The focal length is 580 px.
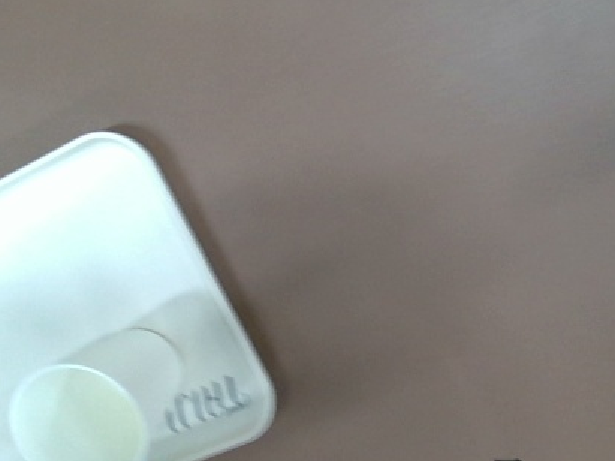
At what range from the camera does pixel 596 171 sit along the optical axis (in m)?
0.324

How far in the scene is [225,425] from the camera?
0.392 meters

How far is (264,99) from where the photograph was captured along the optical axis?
350mm

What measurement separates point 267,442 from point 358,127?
22.0 centimetres

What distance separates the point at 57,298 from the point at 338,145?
21.2 centimetres

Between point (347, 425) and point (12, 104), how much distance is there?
0.295 meters

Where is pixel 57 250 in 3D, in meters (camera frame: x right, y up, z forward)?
(-0.160, -0.013, 0.387)

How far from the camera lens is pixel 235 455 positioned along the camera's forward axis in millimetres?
400

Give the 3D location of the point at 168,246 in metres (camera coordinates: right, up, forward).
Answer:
(-0.086, -0.010, 0.372)

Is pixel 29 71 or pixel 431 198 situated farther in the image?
pixel 29 71

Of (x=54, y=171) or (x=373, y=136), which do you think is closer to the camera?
(x=373, y=136)

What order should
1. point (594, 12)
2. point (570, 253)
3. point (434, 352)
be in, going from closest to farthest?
point (594, 12), point (570, 253), point (434, 352)

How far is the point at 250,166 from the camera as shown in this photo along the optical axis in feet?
1.179

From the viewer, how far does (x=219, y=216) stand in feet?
1.209

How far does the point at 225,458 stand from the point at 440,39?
0.307 meters

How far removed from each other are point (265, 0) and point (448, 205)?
158 mm

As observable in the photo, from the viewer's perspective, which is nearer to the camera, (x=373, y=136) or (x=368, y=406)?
(x=373, y=136)

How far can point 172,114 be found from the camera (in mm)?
362

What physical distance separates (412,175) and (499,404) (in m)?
0.159

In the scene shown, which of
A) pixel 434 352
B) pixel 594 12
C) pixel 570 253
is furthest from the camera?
pixel 434 352

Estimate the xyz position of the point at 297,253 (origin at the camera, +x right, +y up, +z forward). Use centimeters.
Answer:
(-0.6, -1.5, 36.5)

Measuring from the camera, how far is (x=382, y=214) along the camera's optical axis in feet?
1.152

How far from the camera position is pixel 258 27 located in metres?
0.343
